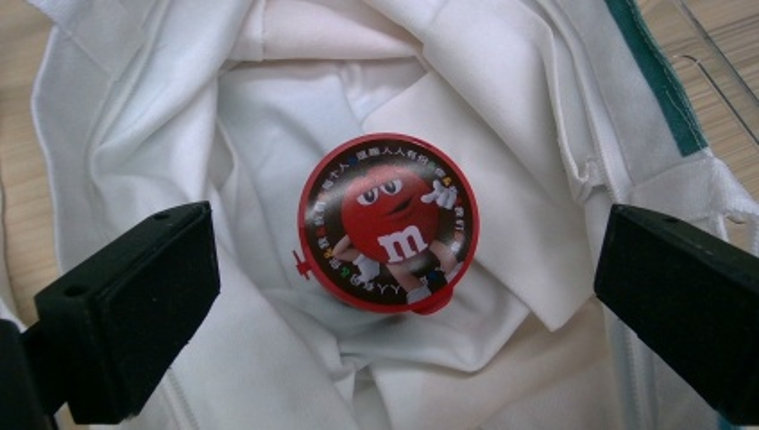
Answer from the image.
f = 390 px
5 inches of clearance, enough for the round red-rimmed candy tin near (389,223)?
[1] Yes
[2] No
[1] Yes
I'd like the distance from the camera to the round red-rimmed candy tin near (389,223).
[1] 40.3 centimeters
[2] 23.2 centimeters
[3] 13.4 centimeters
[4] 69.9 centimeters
[3] 13.4 centimeters
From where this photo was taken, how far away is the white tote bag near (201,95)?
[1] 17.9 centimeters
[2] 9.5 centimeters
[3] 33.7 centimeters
[1] 17.9 centimeters
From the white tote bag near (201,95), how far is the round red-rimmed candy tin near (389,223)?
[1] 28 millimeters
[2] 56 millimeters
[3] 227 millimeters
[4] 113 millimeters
[4] 113 millimeters
